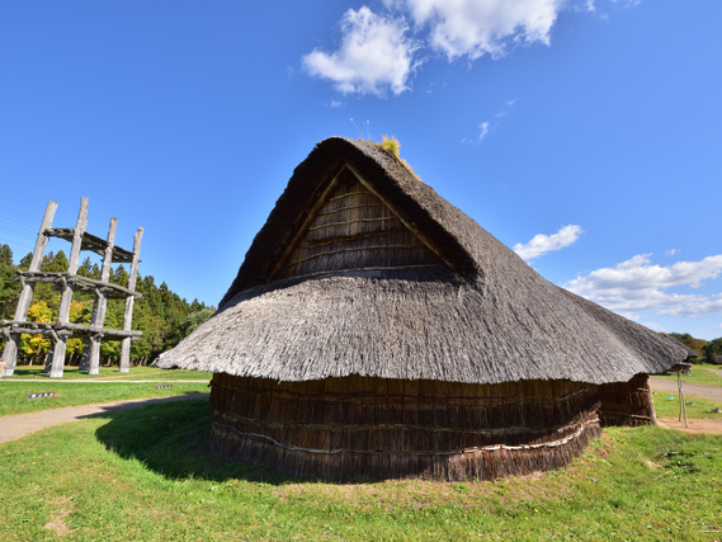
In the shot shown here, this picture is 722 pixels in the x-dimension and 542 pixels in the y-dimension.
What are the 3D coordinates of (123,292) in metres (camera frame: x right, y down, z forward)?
(-19.87, 1.80, 28.15)

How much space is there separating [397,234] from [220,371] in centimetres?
510

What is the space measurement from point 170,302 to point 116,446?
56.2m

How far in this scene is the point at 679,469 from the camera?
6885 mm

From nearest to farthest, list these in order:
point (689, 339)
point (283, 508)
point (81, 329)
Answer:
1. point (283, 508)
2. point (81, 329)
3. point (689, 339)

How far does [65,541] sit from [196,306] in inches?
2711

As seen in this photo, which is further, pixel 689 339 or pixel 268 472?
pixel 689 339

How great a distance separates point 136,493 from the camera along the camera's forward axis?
5568 millimetres

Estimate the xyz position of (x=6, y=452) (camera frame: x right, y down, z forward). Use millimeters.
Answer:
(-7841, 4020, 7472)

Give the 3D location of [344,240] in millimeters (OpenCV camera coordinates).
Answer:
(-461, -857, 9388)

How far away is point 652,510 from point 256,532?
232 inches

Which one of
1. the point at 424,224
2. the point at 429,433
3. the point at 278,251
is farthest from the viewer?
the point at 278,251

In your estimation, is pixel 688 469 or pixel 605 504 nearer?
pixel 605 504

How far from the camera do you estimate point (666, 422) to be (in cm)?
1184

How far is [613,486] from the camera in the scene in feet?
19.8

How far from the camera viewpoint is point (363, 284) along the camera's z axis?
7.73 meters

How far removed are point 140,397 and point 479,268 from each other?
1730 centimetres

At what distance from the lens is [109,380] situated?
22527 millimetres

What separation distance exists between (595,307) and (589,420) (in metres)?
5.11

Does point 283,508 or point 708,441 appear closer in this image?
point 283,508

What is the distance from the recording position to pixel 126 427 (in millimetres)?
9708

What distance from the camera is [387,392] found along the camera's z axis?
20.9ft

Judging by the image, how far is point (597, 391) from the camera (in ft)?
32.4
